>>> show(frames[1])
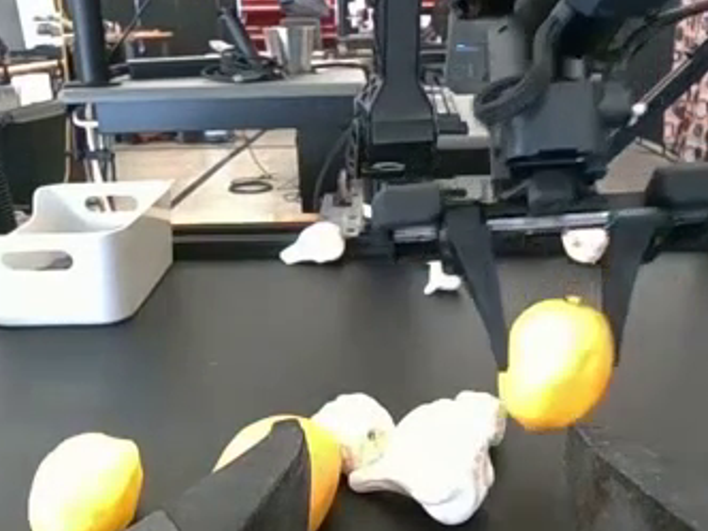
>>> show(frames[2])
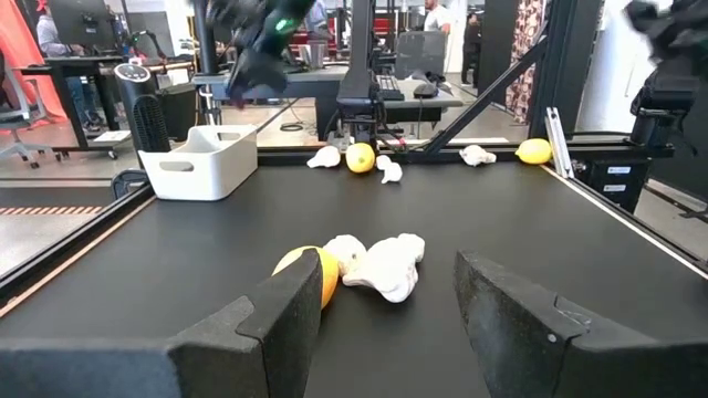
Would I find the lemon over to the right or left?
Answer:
Right
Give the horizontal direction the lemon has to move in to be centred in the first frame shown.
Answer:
Left
